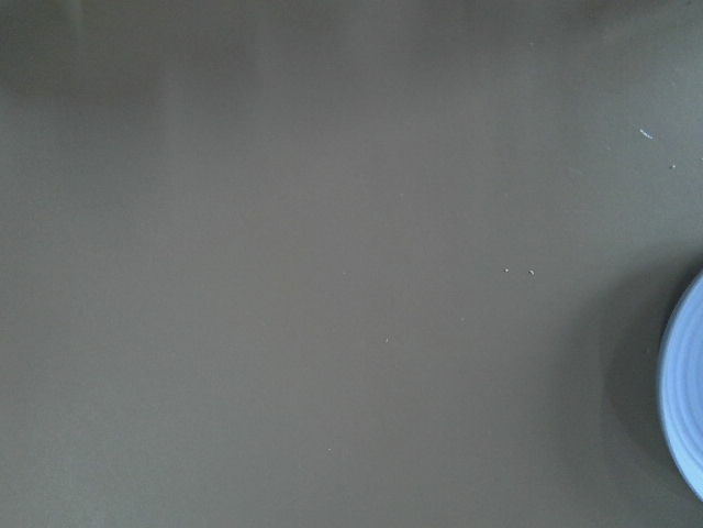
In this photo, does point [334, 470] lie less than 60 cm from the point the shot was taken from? yes
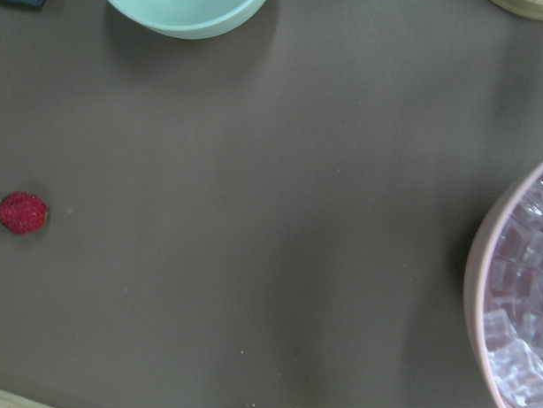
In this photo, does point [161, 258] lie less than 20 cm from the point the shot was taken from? no
